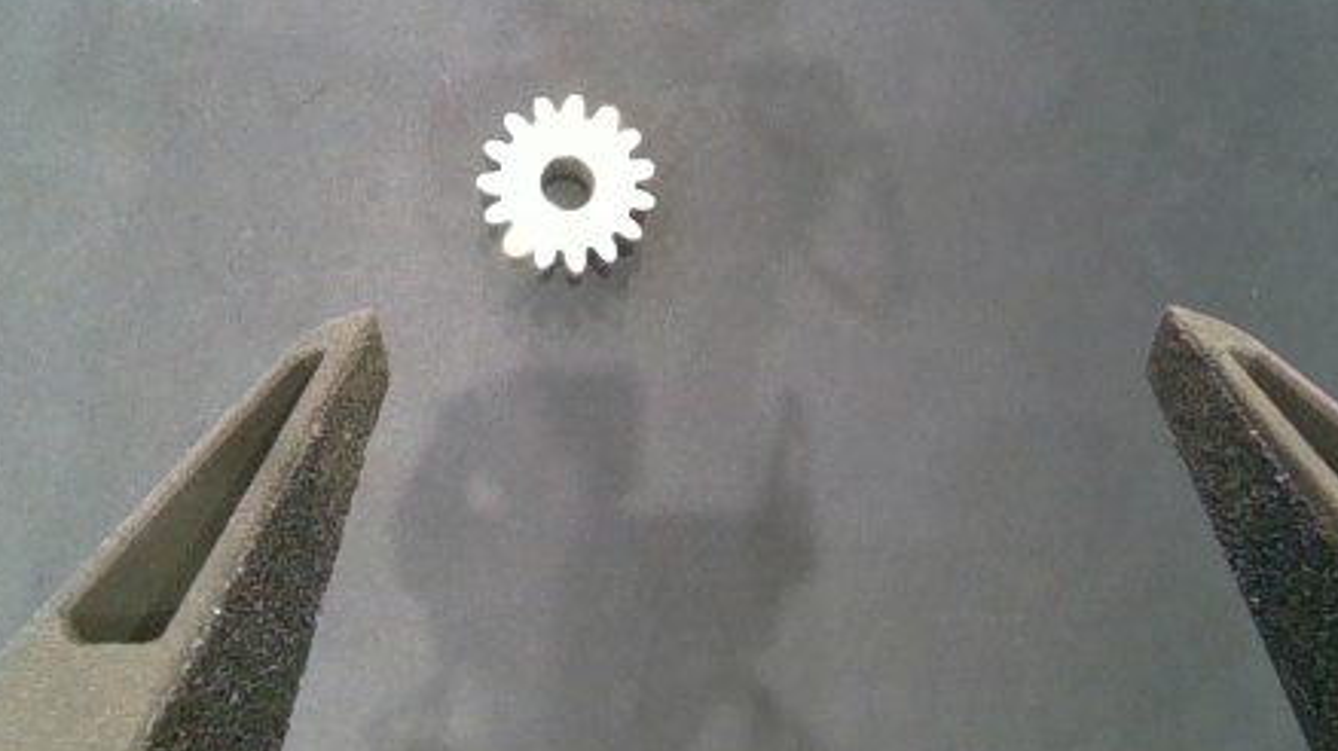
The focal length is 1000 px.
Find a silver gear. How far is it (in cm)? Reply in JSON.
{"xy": [563, 145], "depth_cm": 28.4}
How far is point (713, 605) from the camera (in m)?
0.321
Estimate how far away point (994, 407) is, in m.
0.334
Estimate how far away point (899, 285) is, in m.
0.328
